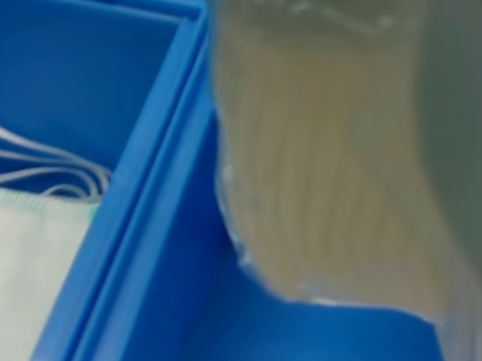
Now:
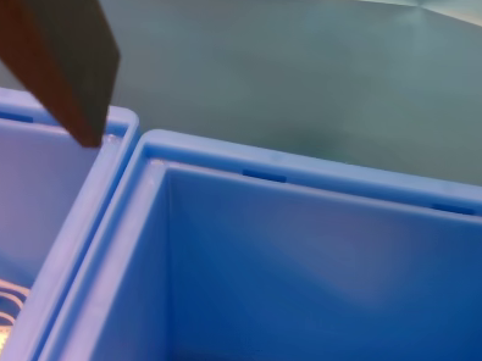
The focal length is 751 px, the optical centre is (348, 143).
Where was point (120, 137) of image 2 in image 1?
[193, 20]
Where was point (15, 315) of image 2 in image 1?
[89, 190]
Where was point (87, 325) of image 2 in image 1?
[178, 168]
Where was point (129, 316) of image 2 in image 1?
[205, 172]
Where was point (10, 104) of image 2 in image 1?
out of view
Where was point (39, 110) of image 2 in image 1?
out of view
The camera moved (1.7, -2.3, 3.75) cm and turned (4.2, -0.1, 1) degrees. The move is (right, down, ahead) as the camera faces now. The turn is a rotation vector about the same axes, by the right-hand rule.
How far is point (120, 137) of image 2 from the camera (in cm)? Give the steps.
Same point in image 1: (193, 20)
Lens distortion: small
Corrected for the turn = (193, 20) rotated by (-4.2, 0.1, -1) degrees = (194, 79)
Disparity in x = 194 − 120 = 74 px
Pixels from centre = 194 − 348 = -154 px
Depth = (focal length × move right − pixels from centre × move ahead) / disparity = (751 × 1.7 − (-154) × 3.75) / 74 = (1276.7 − (-577.5)) / 74 = 1854.2 / 74 = 25.1 cm
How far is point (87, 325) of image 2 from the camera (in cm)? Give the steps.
Same point in image 1: (178, 168)
Lens distortion: small
Corrected for the turn = (178, 168) rotated by (-4.2, 0.1, -1) degrees = (179, 226)
Disparity in y = 226 − 325 = -99 px
Pixels from centre = 226 − 143 = 83 px
Depth = (focal length × move down − pixels from centre × move ahead) / disparity = (751 × (-2.3) − 83 × 3.75) / (-99) = (-1727.3 − 311.25) / (-99) = -2038.55 / (-99) = 20.6 cm
